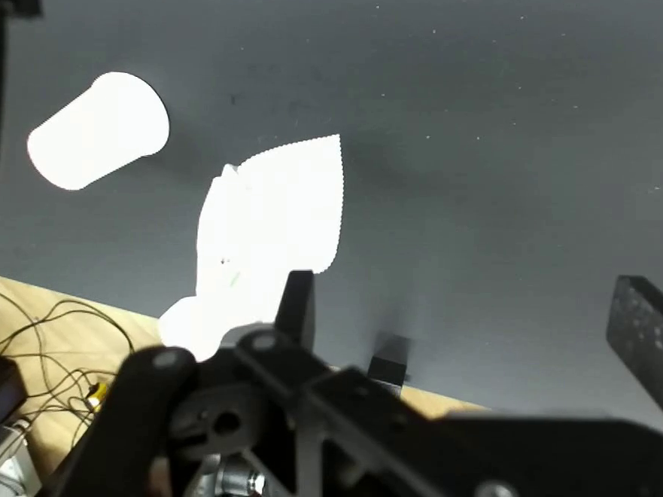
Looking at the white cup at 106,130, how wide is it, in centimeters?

7.5

